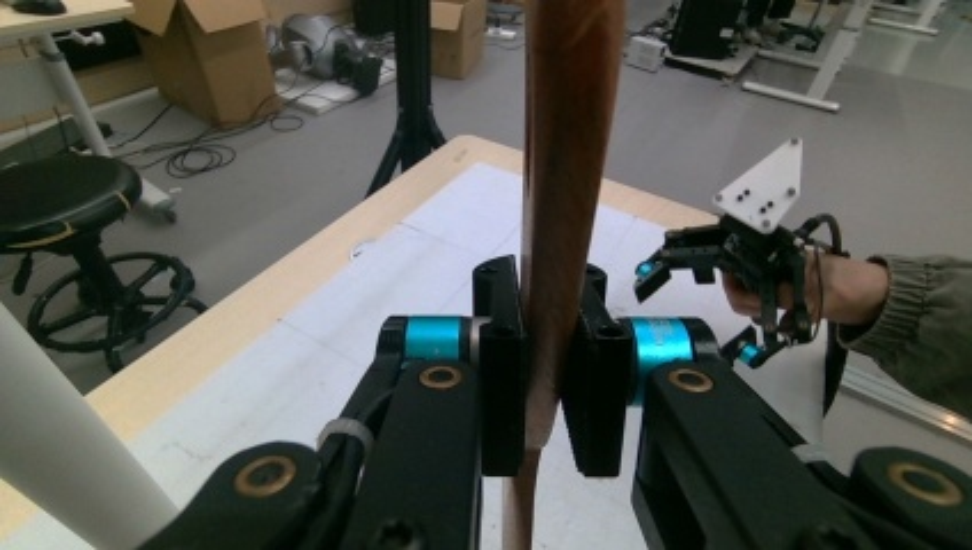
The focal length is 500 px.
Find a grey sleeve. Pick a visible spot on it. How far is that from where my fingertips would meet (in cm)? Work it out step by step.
Where the fingertips would meet: at (528, 307), depth ≈ 11.4 cm
Grey sleeve: at (915, 340), depth ≈ 39.8 cm
Ahead = object depth - fingertip depth = 39.8 - 11.4 = 28.4 cm
Right of the fingertips ≈ 33.7 cm
Down from the fingertips ≈ 4.6 cm
Distance = √(ahead² + right² + down²) = √(28.4² + 33.7² + 4.6²) = 44.3 cm
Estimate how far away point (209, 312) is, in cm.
53.0
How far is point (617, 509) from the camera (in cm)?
38.9
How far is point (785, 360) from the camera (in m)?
0.519
